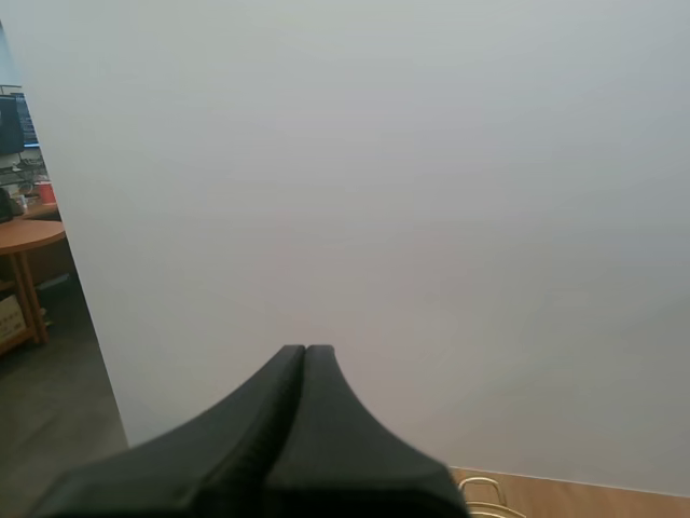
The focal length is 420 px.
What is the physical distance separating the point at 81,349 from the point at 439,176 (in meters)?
2.199

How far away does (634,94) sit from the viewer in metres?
0.404

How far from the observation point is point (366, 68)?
0.435 metres

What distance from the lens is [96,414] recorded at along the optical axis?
1.606 m

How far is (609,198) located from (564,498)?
397 mm

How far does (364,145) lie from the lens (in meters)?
0.463

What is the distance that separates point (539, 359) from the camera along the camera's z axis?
519mm

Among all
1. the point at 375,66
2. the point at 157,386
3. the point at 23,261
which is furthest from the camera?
the point at 23,261

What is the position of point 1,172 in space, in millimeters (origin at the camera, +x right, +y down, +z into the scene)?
(-1929, -472, 2281)

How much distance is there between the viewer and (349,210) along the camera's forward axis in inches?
19.39

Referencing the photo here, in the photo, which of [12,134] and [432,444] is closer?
[432,444]

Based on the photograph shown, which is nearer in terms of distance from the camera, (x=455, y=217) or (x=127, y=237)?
(x=455, y=217)

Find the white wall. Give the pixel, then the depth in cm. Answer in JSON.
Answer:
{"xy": [377, 162], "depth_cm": 46.7}

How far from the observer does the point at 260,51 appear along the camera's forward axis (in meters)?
0.444

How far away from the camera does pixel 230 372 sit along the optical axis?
0.608m

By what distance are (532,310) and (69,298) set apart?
2864mm

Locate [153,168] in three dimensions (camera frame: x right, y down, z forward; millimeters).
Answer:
(-244, -109, 512)

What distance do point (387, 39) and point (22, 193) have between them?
8.513 ft
